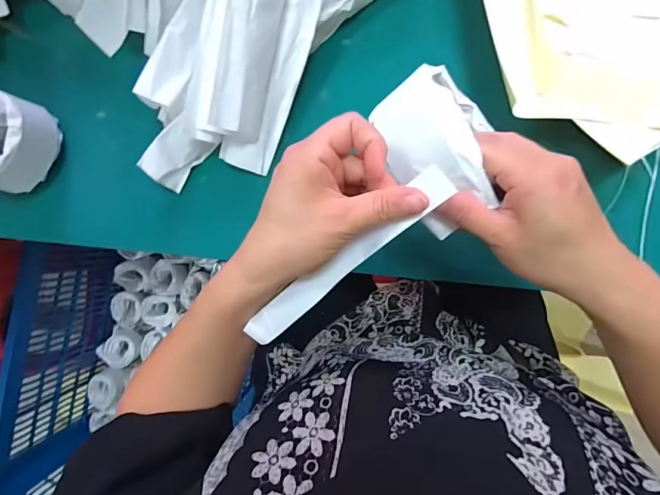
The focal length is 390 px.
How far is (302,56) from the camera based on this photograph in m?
0.36

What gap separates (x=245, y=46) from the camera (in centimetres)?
33.2

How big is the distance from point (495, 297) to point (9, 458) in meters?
1.11

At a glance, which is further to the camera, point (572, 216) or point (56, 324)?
point (56, 324)

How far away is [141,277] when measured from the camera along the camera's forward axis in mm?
1065

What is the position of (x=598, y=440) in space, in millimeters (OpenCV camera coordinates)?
(151, 109, 227)

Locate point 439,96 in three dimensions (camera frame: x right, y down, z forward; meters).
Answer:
(0.073, -0.101, 0.263)

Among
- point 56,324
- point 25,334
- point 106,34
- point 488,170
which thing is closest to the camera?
point 488,170

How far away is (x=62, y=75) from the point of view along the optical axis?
410mm

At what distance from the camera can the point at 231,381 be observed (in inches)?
12.12

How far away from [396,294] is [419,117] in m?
0.26

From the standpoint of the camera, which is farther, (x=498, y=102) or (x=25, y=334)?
(x=25, y=334)

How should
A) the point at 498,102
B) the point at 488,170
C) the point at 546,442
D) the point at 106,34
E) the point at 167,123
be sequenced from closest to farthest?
1. the point at 546,442
2. the point at 488,170
3. the point at 498,102
4. the point at 167,123
5. the point at 106,34

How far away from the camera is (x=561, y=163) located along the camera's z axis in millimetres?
227

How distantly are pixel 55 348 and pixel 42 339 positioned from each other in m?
0.06

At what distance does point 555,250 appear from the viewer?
230mm

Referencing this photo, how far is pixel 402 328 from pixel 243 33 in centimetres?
33.1

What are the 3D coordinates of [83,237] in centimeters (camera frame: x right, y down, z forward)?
(-29.8, -1.3, 44.8)

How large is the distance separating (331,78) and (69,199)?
0.32m

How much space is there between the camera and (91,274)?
1.04m

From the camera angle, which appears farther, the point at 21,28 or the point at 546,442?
the point at 21,28

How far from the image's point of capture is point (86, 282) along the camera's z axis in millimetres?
1031

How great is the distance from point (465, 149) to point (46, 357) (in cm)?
105.6
